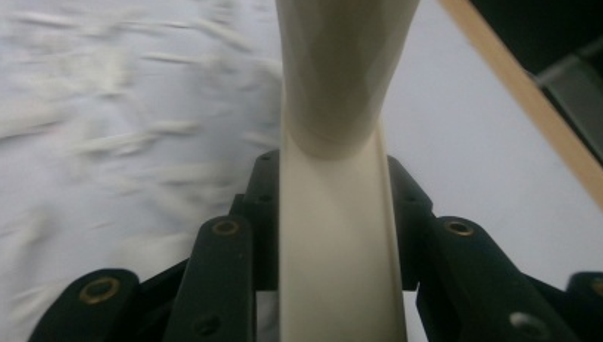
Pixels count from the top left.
| the point at <600, 245> / the point at <28, 76> distance (inches) | 13.7 |
| measured depth of the cream brush handle near <337, 139> (inches) | 3.4 |
| the point at <28, 76> observed depth (inches) | 4.9 |
| the point at <600, 245> depth (inches) | 9.1 |
| direct distance the point at <14, 80>–the cream brush handle near <337, 139> (inches) | 5.0 |
| range to the point at <16, 15> (inches) | 5.2 |
| spatial distance the point at <16, 15> to the point at <475, 253> (inches) | 7.3 |
| the point at <14, 54> distance from lens (inches) | 4.9 |
